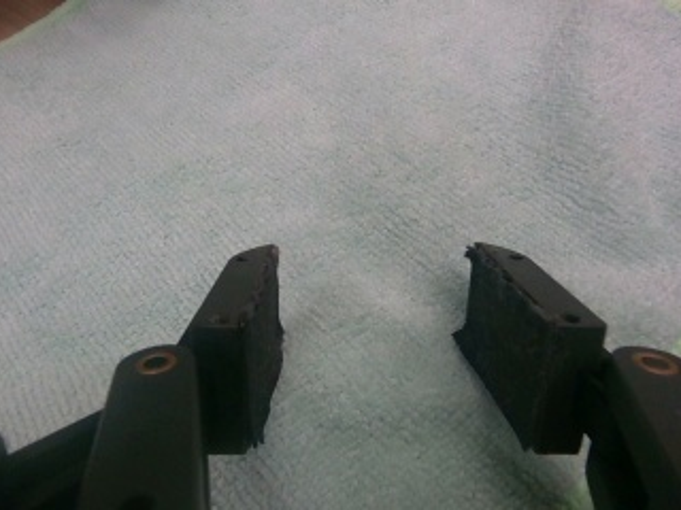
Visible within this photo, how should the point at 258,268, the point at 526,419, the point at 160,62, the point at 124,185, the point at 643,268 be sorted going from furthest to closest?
the point at 160,62
the point at 124,185
the point at 643,268
the point at 258,268
the point at 526,419

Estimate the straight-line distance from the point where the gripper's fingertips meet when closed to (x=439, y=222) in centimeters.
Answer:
3.2

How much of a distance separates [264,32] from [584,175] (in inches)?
5.12

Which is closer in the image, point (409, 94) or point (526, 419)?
point (526, 419)

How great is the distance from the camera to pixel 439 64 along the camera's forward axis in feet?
0.54

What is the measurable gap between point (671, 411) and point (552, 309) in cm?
1.9

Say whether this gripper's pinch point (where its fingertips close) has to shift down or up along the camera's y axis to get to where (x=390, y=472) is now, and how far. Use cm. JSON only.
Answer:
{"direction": "down", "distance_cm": 4.1}

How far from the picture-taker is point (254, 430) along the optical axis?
0.08m

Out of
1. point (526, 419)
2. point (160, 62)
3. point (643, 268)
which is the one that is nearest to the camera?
point (526, 419)

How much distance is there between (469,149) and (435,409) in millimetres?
80

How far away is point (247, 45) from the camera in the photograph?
181 mm

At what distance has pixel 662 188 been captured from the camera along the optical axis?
127 mm

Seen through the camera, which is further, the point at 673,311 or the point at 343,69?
the point at 343,69

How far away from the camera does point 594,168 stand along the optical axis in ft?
0.43

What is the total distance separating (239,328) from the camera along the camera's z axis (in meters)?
0.07

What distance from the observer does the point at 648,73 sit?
0.15m

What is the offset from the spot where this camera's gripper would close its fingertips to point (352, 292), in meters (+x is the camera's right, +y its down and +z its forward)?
(-0.005, 0.003, 0.011)

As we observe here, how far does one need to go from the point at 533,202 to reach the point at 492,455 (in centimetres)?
7.1

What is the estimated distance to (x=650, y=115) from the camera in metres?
0.14

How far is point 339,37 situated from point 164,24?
0.08 meters

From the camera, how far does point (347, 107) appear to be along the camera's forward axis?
0.517ft

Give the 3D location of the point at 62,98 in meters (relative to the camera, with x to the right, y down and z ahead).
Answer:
(-0.108, -0.061, 0.177)

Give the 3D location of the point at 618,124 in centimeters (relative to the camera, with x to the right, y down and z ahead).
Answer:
(8.3, -3.9, 13.9)

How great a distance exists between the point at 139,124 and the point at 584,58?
0.15 m

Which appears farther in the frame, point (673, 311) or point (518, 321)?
point (673, 311)

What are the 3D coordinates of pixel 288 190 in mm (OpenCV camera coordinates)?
(-16, -20, 142)

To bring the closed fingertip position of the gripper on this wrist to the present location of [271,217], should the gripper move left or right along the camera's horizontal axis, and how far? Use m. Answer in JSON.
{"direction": "left", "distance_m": 0.028}
